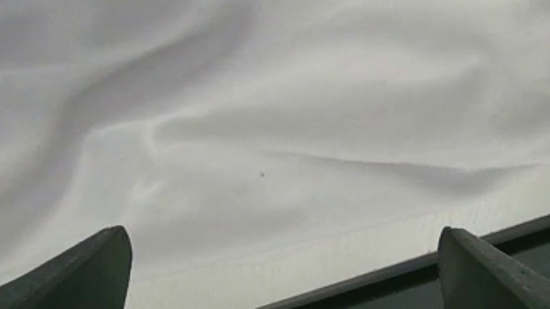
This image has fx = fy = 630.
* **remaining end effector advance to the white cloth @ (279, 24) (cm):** 10.6
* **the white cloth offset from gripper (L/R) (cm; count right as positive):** -0.2
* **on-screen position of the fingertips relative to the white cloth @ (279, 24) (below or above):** below
